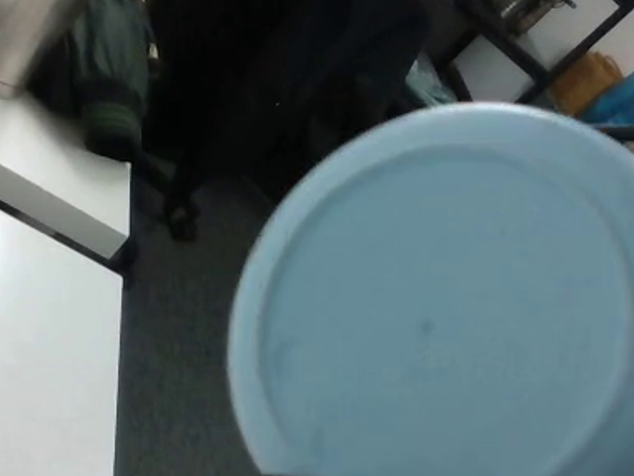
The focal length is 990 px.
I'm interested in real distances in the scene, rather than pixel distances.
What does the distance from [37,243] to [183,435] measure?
126.5 centimetres

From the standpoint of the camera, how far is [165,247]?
253.1cm

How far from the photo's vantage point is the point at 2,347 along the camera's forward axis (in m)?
0.737

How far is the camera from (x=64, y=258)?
869mm

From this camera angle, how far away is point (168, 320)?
2.313 metres

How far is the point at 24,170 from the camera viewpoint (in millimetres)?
915

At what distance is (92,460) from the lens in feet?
2.359

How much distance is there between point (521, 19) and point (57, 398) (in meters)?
3.294

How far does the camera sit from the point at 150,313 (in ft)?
7.503

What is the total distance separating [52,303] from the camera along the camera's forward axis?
32.05 inches

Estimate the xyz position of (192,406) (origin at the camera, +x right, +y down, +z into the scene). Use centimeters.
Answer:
(-27.1, 36.9, 214.3)

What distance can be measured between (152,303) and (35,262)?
58.85 inches

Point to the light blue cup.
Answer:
(436, 323)

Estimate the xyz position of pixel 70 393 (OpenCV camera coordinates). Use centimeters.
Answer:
(-19.0, 12.0, 75.3)
